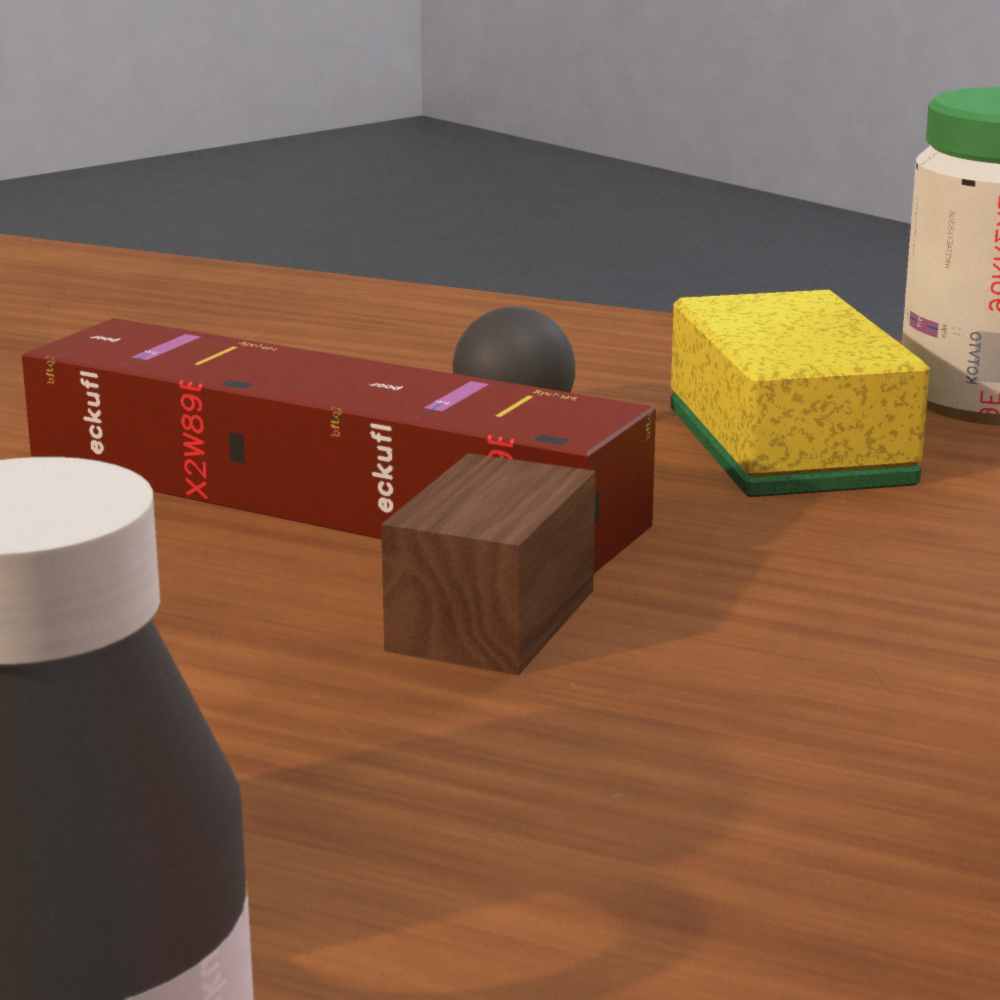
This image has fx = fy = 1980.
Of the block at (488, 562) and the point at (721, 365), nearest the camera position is the block at (488, 562).
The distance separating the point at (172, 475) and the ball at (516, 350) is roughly 0.115m.
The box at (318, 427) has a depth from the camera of 0.553m.
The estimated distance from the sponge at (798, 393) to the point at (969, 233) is 0.094m.
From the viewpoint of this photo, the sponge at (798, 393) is 0.576m away.
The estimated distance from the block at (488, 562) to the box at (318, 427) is 0.103m.
